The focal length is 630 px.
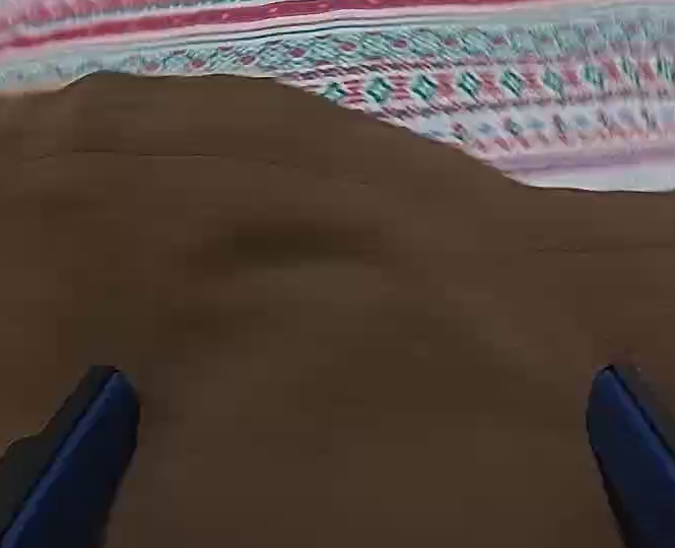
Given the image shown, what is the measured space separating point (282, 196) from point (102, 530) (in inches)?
3.19

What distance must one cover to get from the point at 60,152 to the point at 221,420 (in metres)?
0.093

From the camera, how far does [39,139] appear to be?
16.4 centimetres

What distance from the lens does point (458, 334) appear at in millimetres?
118

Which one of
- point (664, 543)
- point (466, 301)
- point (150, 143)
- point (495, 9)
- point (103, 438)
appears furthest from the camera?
point (495, 9)

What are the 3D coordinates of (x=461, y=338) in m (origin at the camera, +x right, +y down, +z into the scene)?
(0.023, 0.012, 0.117)

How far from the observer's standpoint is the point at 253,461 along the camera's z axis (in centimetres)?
10.9

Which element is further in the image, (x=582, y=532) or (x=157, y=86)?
(x=157, y=86)

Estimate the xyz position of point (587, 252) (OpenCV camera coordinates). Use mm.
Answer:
(54, -4, 128)

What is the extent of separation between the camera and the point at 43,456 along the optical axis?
86mm

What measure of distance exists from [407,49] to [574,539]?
0.614 ft

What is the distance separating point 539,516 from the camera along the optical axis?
97 millimetres

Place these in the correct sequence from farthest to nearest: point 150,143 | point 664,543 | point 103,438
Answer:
point 150,143 > point 103,438 > point 664,543

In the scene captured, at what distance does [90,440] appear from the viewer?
0.313 feet

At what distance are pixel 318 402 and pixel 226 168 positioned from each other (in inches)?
2.48

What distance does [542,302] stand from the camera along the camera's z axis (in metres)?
0.121

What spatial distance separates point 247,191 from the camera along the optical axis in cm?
14.2

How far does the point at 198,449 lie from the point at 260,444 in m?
0.012

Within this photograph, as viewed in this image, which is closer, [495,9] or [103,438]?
[103,438]

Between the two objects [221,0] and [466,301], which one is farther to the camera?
[221,0]

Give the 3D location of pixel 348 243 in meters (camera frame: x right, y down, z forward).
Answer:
(0.002, -0.006, 0.133)

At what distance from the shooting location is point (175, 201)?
0.472 feet

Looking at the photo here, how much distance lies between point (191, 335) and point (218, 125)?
5.9 cm
